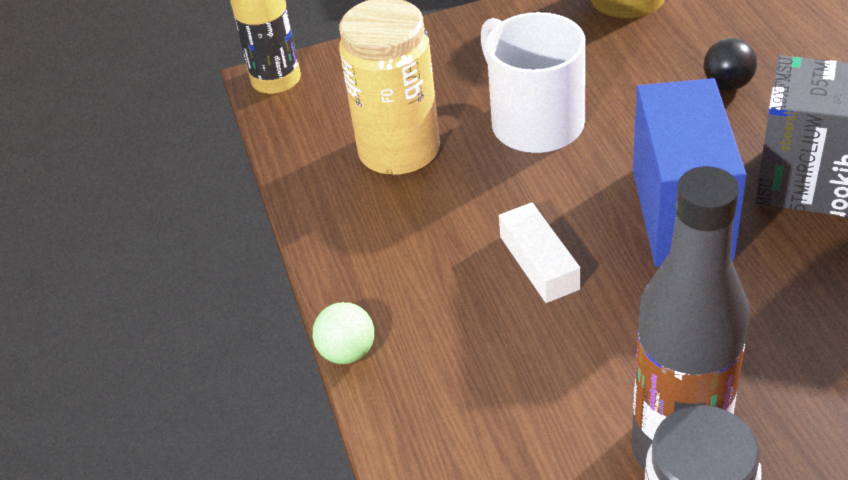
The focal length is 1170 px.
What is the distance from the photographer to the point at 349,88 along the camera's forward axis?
0.905 m

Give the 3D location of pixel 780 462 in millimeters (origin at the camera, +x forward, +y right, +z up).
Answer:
(737, 225, -140)

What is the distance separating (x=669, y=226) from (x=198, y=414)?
0.935 metres

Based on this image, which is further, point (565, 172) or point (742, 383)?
point (565, 172)

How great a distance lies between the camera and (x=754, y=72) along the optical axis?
38.19 inches

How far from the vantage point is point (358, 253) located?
2.944 feet

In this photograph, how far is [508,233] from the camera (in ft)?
2.862

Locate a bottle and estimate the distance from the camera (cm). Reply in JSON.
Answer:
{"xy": [691, 311], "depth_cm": 62.3}

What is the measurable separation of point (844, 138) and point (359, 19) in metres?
0.364

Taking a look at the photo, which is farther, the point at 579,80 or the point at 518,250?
the point at 579,80

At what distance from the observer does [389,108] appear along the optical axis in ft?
2.944

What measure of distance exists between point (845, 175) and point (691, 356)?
286 mm

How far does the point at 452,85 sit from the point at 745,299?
0.449m

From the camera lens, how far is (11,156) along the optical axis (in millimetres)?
2011

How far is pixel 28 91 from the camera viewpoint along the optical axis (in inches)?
84.07

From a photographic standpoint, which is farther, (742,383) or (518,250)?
(518,250)

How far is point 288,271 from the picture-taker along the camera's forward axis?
35.15 inches

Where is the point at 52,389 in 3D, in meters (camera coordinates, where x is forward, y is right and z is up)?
(1.645, -0.524, -0.211)

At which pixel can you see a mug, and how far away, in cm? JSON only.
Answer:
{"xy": [535, 95], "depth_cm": 91.5}
